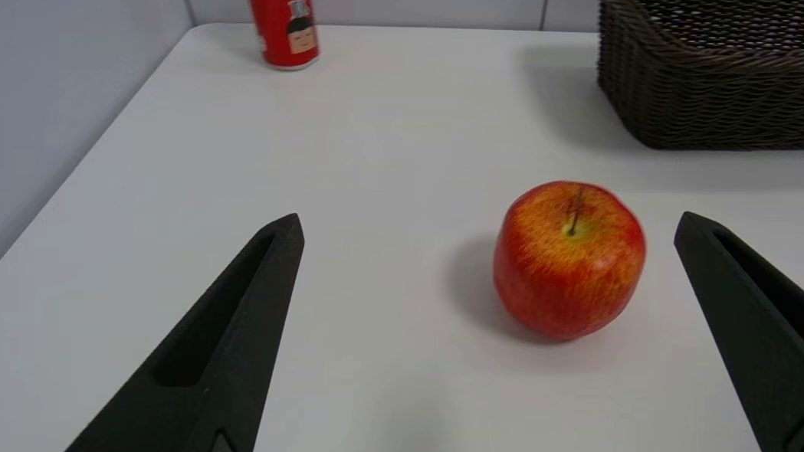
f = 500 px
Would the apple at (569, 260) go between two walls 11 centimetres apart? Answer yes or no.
Yes

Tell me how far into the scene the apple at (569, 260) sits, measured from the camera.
23.1 centimetres

